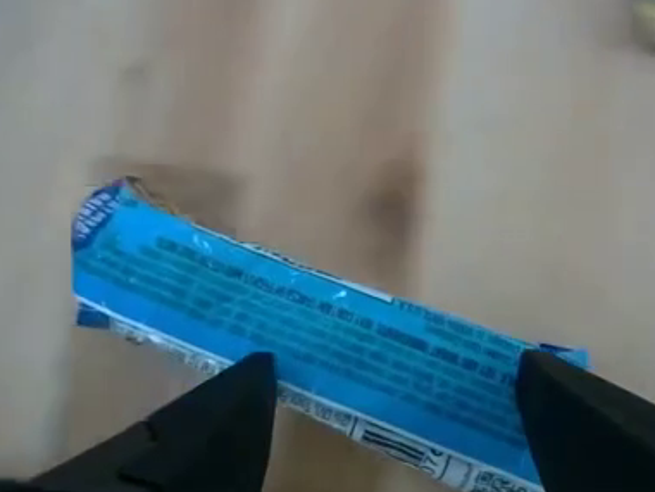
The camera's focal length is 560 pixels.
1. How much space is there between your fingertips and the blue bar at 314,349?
0.7 in
